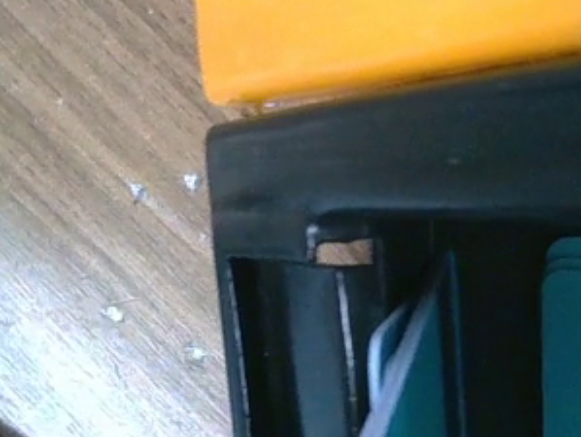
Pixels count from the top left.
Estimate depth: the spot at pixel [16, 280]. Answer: It's 130 millimetres away.
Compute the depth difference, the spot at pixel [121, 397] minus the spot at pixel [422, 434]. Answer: The spot at pixel [121, 397] sits 54 millimetres further back.
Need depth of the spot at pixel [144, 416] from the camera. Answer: 128 millimetres.
